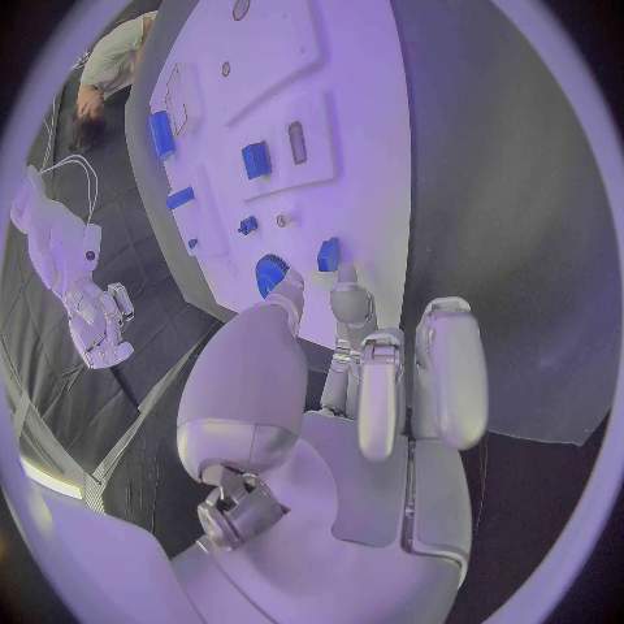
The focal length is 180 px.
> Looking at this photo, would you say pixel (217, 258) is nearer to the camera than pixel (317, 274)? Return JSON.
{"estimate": false}
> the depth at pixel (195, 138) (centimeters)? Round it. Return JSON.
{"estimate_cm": 15}
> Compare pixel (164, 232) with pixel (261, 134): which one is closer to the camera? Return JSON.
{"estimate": "pixel (261, 134)"}
